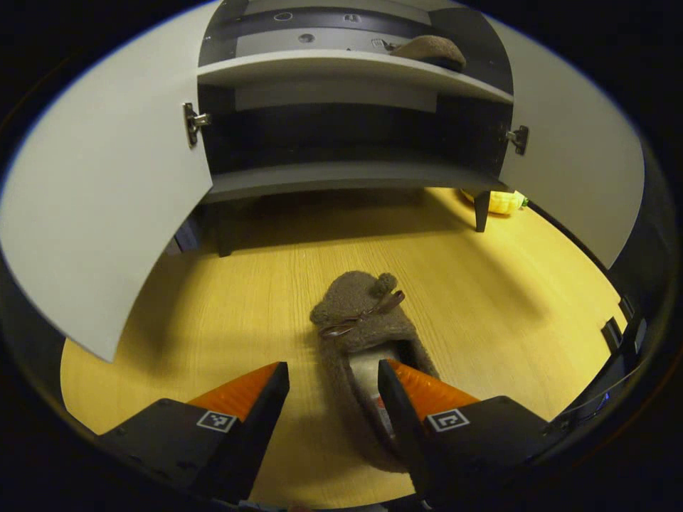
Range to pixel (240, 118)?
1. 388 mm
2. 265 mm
1. 388 mm
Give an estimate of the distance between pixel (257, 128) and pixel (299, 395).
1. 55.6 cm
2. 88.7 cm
1. 55.6 cm
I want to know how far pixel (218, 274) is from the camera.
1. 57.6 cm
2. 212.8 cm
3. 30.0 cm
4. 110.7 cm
3. 30.0 cm
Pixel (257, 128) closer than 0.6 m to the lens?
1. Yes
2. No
1. Yes
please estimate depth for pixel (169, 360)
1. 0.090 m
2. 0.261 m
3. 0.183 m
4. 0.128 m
3. 0.183 m
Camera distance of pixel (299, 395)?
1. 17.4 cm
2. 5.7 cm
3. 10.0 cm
1. 17.4 cm
